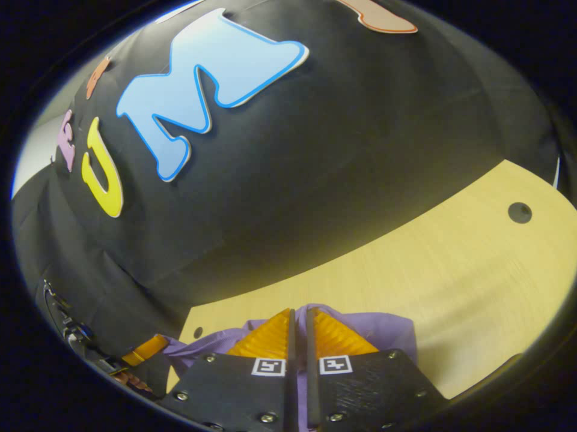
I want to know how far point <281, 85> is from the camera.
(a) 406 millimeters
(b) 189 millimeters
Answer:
(b) 189 millimeters
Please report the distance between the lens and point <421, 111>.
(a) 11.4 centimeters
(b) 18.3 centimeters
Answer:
(b) 18.3 centimeters
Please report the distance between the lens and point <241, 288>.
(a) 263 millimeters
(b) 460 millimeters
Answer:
(b) 460 millimeters
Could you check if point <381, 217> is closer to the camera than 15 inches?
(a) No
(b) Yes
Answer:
(b) Yes
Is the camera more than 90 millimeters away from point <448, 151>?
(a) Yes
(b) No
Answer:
(a) Yes
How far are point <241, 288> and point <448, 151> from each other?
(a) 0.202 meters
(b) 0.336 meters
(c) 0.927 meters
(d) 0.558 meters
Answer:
(d) 0.558 meters
